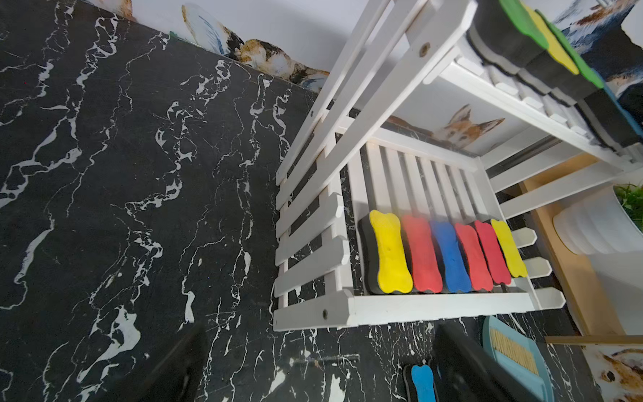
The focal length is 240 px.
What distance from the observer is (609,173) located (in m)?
0.247

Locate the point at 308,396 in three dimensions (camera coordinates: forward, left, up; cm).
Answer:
(27.7, 1.4, -20.8)

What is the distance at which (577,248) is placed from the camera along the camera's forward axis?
0.536m

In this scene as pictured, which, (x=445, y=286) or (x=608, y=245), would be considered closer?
(x=445, y=286)

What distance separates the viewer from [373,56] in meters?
0.157

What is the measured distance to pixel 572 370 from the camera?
507 millimetres

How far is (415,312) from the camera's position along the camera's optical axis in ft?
0.688

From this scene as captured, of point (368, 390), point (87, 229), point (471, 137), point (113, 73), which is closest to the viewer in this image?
point (87, 229)

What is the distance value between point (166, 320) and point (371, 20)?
1.031ft

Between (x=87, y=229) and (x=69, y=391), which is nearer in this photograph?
(x=69, y=391)

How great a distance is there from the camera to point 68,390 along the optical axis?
0.668ft

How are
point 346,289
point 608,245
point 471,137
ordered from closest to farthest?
point 346,289 → point 608,245 → point 471,137

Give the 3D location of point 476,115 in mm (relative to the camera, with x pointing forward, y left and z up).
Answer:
(614, -395, 203)

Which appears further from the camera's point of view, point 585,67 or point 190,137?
point 190,137

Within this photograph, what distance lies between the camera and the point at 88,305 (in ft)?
0.750

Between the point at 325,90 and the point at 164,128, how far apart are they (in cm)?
24.1

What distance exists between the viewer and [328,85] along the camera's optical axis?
22.3cm

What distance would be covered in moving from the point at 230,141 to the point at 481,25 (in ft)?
1.079

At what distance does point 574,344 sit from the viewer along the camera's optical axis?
46.9 centimetres

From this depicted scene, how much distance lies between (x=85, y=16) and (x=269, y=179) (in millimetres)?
341

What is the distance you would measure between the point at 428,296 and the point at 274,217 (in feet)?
0.711

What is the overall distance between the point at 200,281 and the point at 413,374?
301mm

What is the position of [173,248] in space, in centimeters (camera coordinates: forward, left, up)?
(27.8, 16.9, -5.1)
